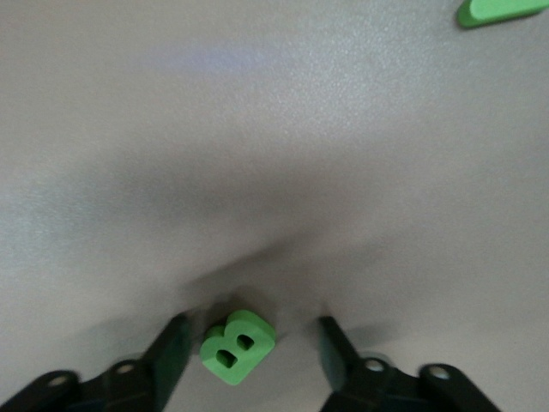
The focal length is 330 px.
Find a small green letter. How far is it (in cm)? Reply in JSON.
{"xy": [235, 348], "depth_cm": 14.6}
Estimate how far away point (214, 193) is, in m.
0.136
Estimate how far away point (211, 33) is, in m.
0.122
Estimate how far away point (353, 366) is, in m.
0.111
